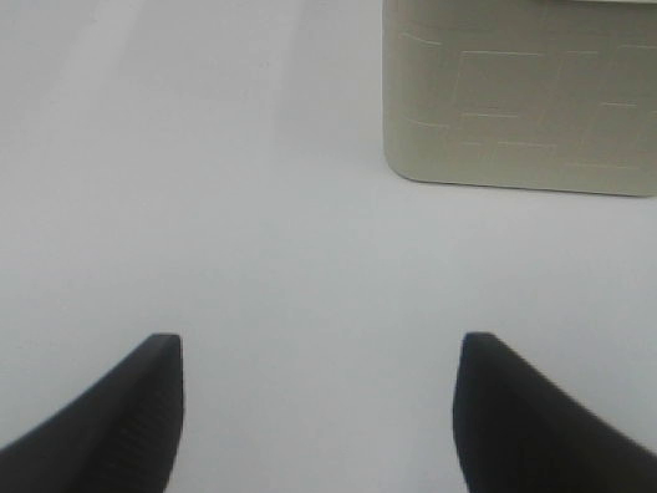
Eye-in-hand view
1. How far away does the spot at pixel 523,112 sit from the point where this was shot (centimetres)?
~40.4 centimetres
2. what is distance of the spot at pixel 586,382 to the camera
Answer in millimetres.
~388 millimetres
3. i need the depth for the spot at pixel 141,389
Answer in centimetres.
~9.5 centimetres
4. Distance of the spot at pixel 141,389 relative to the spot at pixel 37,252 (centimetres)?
~38.1 centimetres
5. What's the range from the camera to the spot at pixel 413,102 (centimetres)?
~41.4 centimetres
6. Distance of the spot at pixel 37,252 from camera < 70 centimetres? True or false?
true
